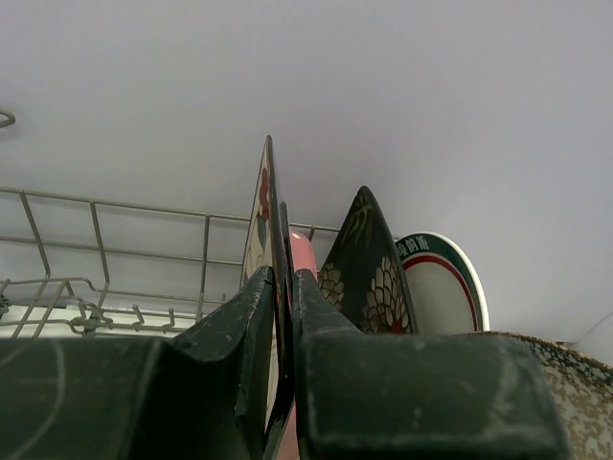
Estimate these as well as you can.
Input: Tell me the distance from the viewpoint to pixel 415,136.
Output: It's 0.338 m away.
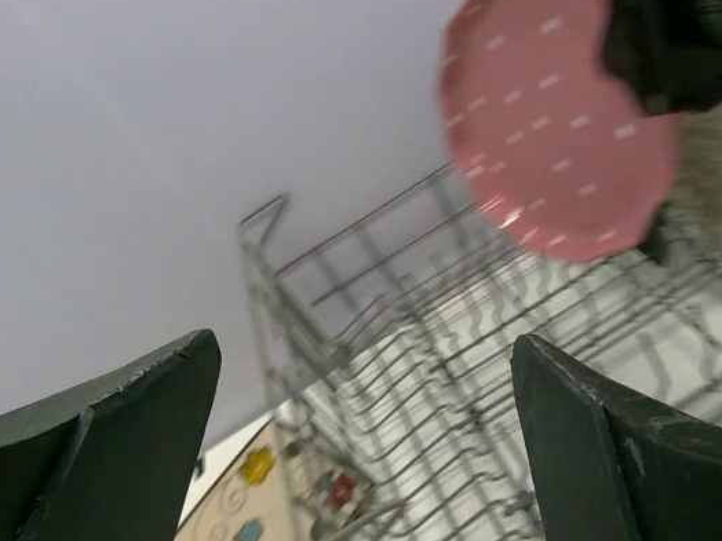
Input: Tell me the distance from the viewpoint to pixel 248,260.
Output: It's 0.636 m away.
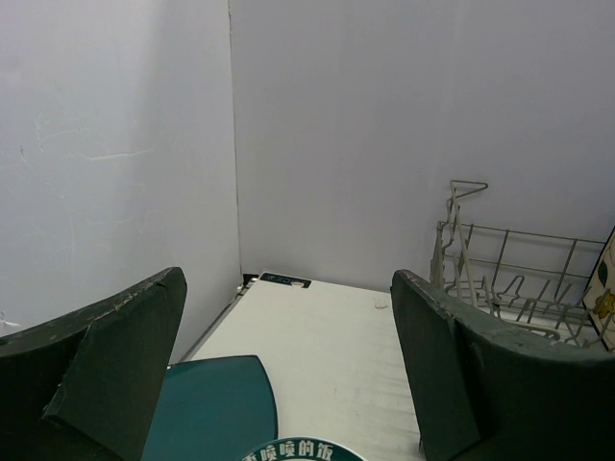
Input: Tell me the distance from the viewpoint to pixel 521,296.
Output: It's 0.711 m away.
